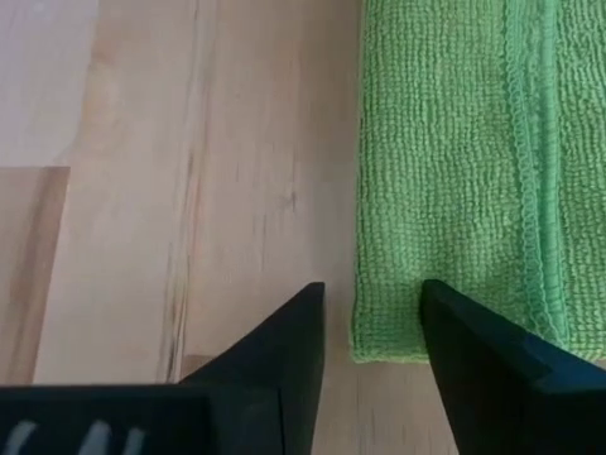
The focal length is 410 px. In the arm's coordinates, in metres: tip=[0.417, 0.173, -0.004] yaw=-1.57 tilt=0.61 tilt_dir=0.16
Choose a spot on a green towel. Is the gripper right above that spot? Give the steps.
Green towel: at (548, 178)
Going straight down, the gripper lands at: (374, 298)
Offset right in the picture ≈ 0.046 m
Offset up in the picture ≈ 0.031 m
Picture right, in the arm's axes = (cos(yaw), sin(yaw)) = (cos(-1.57), sin(-1.57)) = (0.001, -1.000)
Picture up, in the arm's axes = (-sin(yaw), cos(yaw)) = (1.000, 0.001)
Move = offset right × picture right + offset up × picture up = 0.046 × (0.001, -1.000) + 0.031 × (1.000, 0.001) = (0.031, -0.046) m
Target = tip + move = (0.417, 0.173) + (0.031, -0.046) = (0.448, 0.127) m
Length of the move = √(0.031² + (-0.046)²) = 0.055 m
Lined up (within 0.02 m)? 0.055 ≥ 0.02, so no
